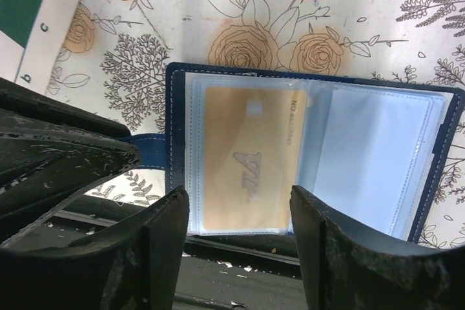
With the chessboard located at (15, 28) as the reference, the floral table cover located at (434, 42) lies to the right in the picture.
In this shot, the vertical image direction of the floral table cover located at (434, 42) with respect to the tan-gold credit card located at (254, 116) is up.
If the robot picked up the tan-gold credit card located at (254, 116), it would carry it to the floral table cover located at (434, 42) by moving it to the right in the frame.
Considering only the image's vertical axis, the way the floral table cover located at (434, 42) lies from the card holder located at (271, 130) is up.
